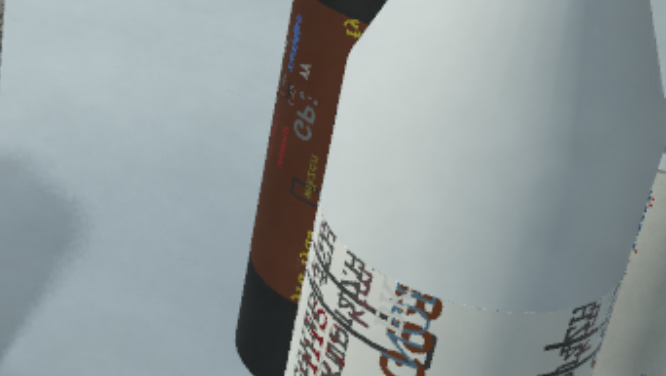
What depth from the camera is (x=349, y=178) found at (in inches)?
12.53

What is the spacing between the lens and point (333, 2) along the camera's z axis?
44.9 centimetres

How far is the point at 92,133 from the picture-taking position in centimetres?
66.7

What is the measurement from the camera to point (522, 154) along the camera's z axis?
29.3 centimetres

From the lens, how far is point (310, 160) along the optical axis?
474 millimetres
